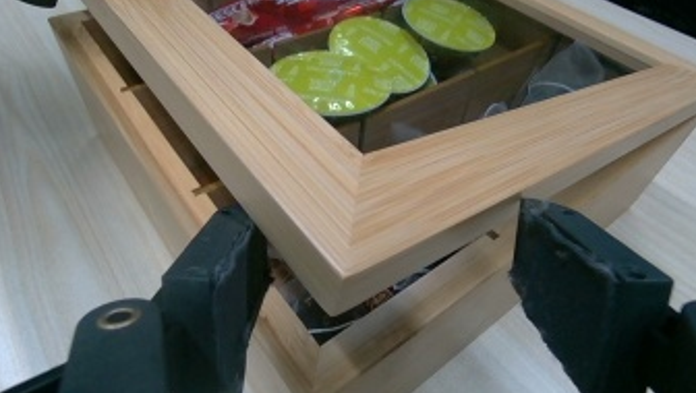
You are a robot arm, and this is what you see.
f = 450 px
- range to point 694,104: 17.6 cm
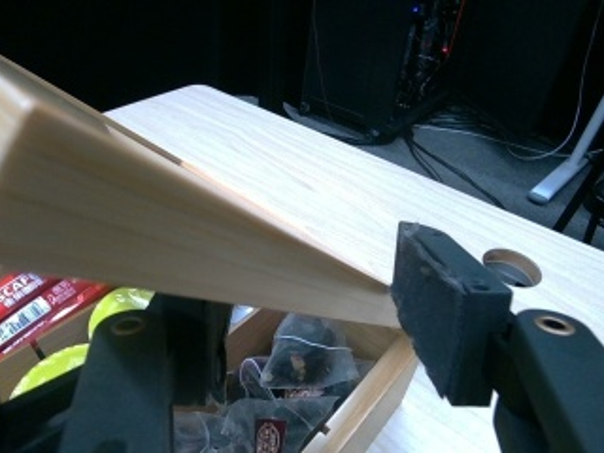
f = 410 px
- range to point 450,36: 193.5 cm
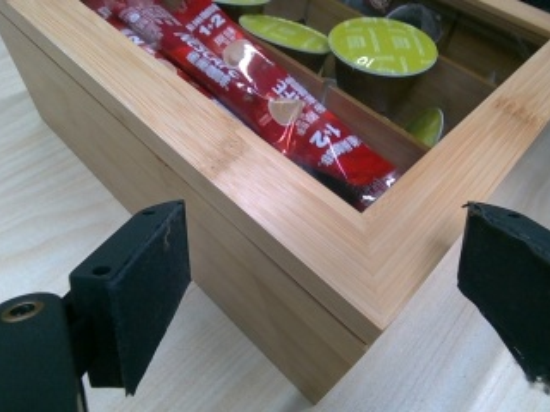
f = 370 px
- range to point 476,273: 8.6 cm
